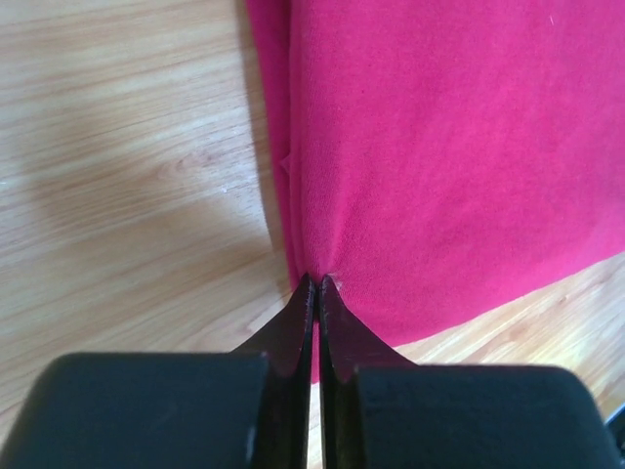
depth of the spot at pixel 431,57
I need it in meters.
About 0.138 meters.
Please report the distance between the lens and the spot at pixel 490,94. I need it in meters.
About 0.158 meters.
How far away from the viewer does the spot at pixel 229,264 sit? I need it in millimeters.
About 135 millimeters.
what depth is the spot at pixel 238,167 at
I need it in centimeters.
About 12.5 centimeters.
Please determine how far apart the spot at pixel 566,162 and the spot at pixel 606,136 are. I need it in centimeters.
About 3.4 centimeters.
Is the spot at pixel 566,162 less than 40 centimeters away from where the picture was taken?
Yes.
